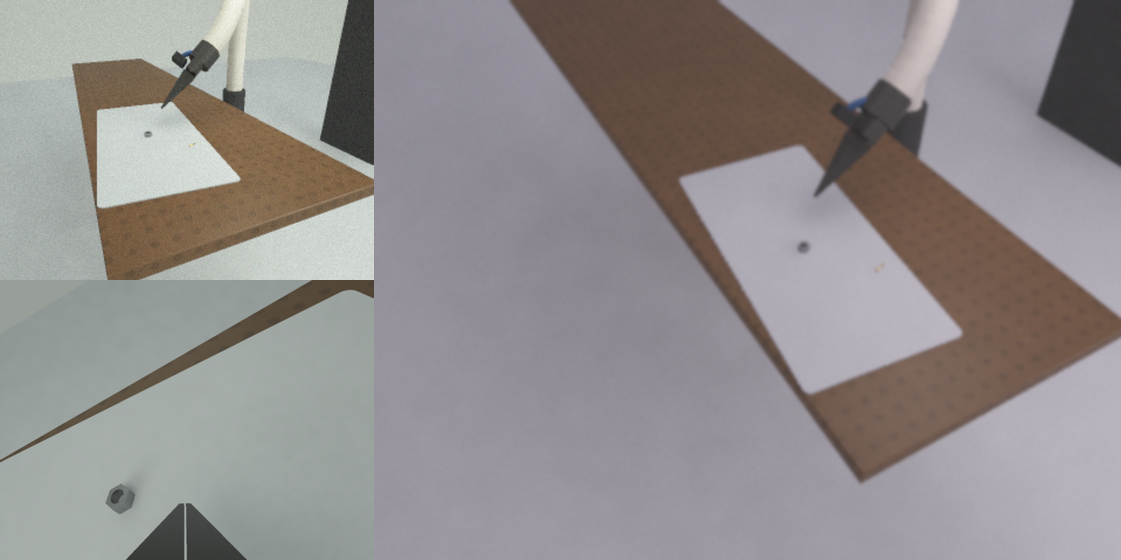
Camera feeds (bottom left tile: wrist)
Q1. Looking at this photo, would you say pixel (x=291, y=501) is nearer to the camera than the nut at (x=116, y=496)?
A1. Yes.

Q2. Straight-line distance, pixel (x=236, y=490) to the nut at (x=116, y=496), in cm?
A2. Looks like 10.0 cm.

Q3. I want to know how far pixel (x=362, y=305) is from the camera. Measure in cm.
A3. Maybe 23.9 cm.

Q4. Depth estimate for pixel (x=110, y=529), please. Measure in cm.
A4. The camera is 19.5 cm from pixel (x=110, y=529).

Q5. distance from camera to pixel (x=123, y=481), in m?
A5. Approximately 0.220 m.

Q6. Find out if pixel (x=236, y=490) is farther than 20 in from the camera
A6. No.

